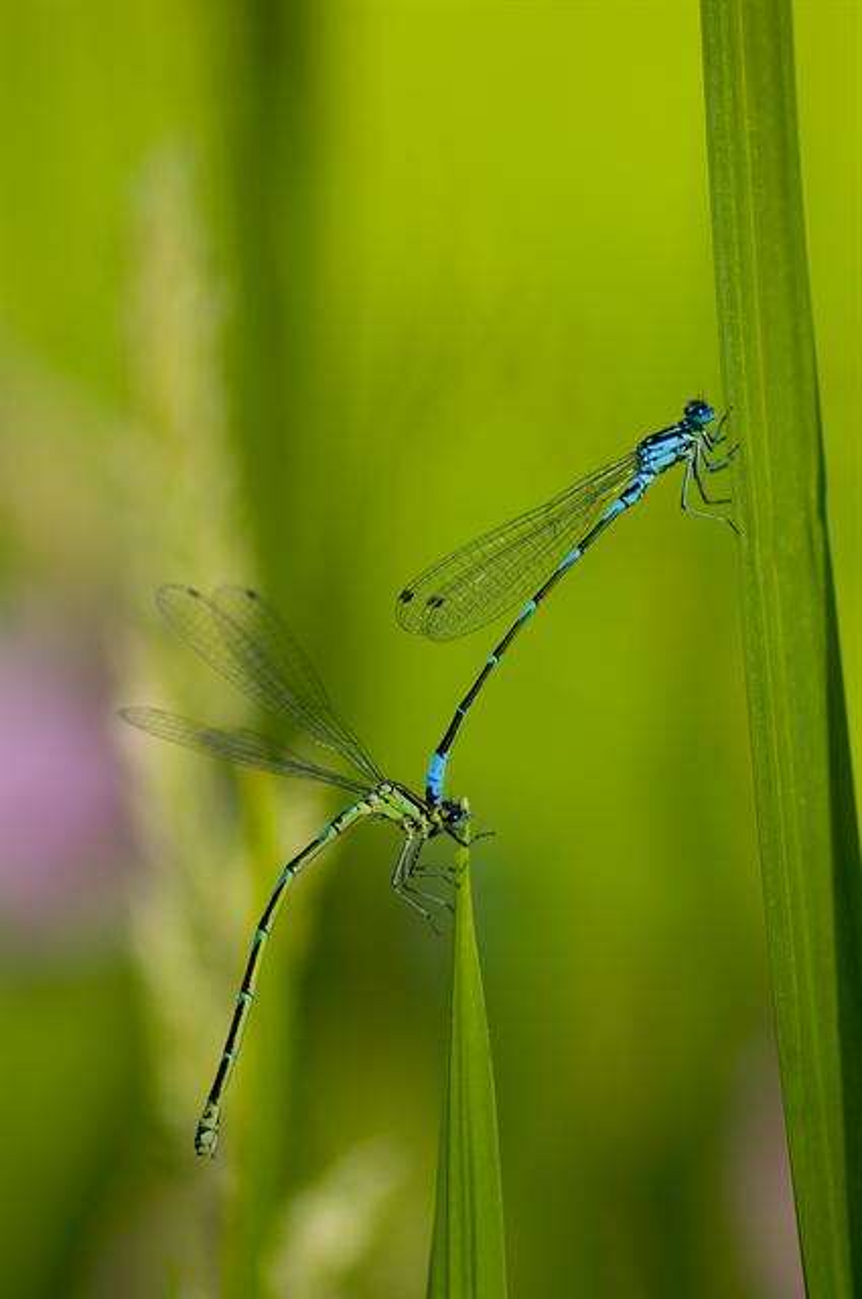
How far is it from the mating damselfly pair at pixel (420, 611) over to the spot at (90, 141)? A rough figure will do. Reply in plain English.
0.04m or so.
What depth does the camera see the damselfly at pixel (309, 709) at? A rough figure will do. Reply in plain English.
The depth is 0.15m.
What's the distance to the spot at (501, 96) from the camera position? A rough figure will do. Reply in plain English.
Around 0.15m.
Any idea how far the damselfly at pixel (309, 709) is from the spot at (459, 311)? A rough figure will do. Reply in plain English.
I get 0.03m.
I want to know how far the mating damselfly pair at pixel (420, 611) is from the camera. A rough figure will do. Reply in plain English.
Depth: 0.15m.
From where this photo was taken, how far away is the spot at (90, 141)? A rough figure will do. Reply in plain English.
I'd estimate 0.15m.
